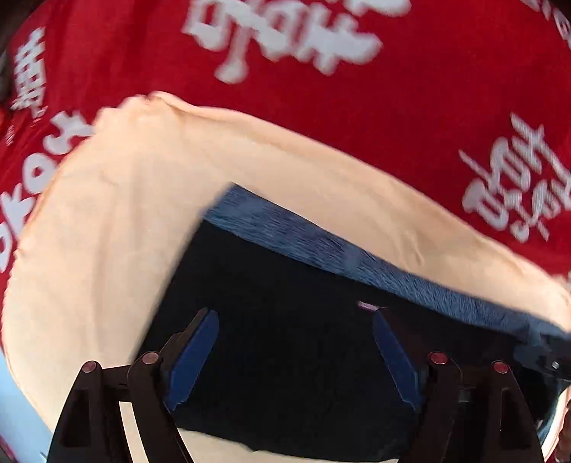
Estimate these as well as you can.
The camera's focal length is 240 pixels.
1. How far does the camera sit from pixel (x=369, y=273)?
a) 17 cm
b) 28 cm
a)
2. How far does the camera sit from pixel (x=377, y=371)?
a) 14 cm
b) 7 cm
a)
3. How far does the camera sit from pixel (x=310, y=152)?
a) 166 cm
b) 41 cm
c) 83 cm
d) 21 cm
d)
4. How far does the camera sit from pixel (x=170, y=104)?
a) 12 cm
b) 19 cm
b)
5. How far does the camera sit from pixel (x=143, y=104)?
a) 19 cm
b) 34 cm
a)
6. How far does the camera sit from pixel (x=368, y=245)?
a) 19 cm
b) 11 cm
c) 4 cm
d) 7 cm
a)
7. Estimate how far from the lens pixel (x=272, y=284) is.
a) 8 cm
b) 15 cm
b)
